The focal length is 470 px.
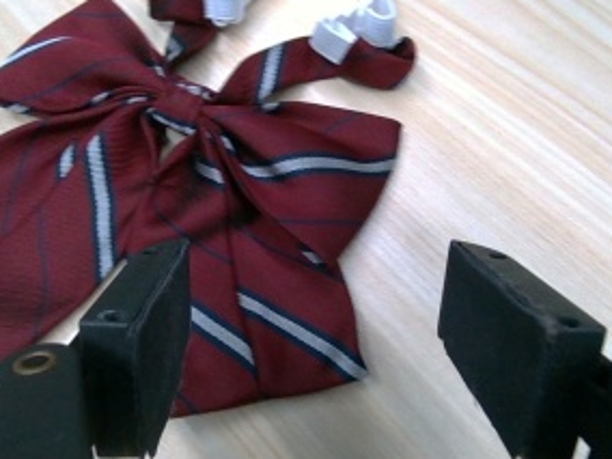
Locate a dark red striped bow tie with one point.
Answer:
(138, 205)

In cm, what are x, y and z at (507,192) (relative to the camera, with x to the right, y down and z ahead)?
(6.2, -1.1, 14.9)

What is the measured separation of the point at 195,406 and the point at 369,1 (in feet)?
0.482

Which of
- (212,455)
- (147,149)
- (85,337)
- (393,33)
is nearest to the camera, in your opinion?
(85,337)

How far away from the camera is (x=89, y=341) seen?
63 mm

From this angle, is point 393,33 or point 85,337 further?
point 393,33

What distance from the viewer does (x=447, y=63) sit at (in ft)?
0.542

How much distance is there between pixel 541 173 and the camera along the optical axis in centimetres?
15.3

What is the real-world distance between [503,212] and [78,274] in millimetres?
128

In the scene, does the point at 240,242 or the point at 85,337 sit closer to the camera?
the point at 85,337

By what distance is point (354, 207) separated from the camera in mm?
142

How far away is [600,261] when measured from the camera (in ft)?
0.475

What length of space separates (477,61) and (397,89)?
0.031 meters

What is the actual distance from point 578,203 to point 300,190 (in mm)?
86

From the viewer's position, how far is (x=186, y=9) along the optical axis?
16.2 centimetres

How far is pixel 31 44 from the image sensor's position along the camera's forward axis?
149mm

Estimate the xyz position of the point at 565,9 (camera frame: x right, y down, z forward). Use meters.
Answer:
(0.092, -0.078, 0.174)

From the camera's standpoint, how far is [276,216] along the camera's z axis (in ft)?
0.451
